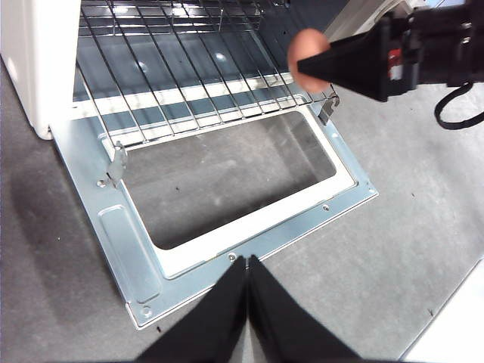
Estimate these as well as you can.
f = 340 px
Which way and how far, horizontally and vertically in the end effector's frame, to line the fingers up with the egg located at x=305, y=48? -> 5.1 cm to the right / 7.5 cm up
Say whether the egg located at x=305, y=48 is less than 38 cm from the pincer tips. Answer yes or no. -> yes
